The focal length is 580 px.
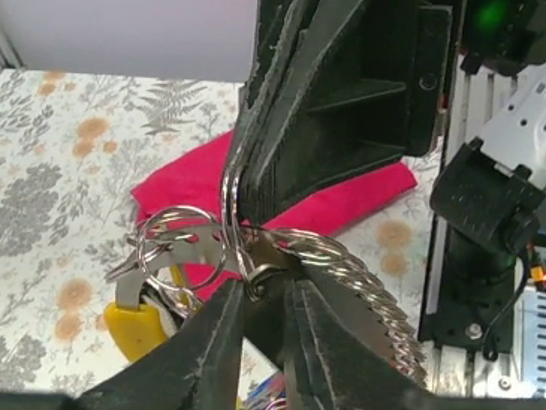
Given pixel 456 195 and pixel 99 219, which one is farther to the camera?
pixel 99 219

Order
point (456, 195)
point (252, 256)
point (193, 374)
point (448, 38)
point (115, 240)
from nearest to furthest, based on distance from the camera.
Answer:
point (193, 374) < point (252, 256) < point (448, 38) < point (456, 195) < point (115, 240)

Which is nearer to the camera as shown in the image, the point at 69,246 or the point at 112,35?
the point at 69,246

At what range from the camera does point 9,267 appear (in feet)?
2.211

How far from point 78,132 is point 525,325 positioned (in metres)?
0.621

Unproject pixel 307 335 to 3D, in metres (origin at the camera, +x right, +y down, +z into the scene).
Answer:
(0.006, 0.023, 0.102)

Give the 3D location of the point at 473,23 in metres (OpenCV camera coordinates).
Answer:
(0.100, -0.091, 0.292)

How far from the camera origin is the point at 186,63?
2.977 ft

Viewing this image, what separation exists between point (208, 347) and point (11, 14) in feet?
3.205

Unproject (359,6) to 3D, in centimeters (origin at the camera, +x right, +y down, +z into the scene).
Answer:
(2.3, -5.4, 15.9)

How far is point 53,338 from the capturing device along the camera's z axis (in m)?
0.602

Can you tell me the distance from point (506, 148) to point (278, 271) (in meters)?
0.376

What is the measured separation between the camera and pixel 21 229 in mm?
710

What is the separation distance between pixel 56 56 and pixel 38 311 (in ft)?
1.661

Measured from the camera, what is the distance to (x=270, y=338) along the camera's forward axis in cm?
15.8

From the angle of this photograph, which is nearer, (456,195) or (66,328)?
(456,195)

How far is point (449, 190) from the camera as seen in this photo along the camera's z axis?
1.641 ft

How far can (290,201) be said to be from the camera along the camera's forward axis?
0.159 m

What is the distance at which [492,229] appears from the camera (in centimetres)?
47.4

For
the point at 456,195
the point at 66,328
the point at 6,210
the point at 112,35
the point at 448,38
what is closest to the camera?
the point at 448,38

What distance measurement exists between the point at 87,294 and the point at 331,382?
59.5 centimetres

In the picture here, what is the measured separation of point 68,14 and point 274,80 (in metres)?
0.842

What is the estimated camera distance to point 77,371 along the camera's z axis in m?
0.574
